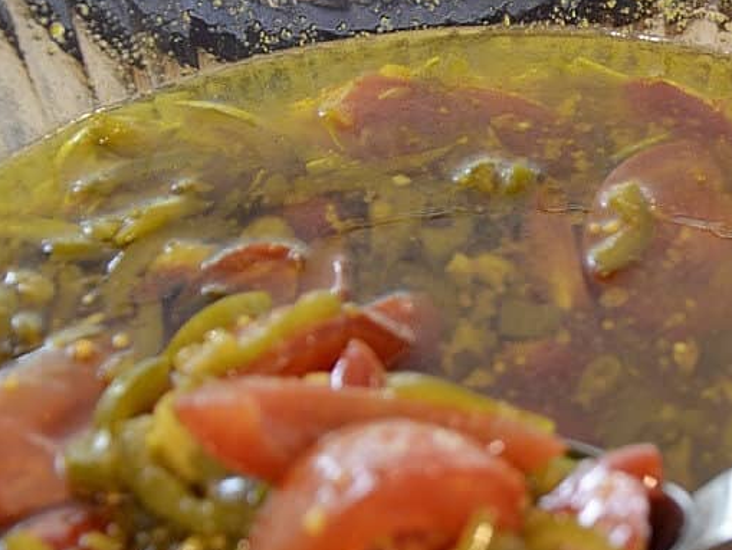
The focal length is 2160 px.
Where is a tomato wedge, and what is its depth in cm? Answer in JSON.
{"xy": [317, 411], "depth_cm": 35.2}
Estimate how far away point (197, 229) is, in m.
0.442
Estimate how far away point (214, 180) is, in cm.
45.7
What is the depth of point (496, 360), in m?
0.406
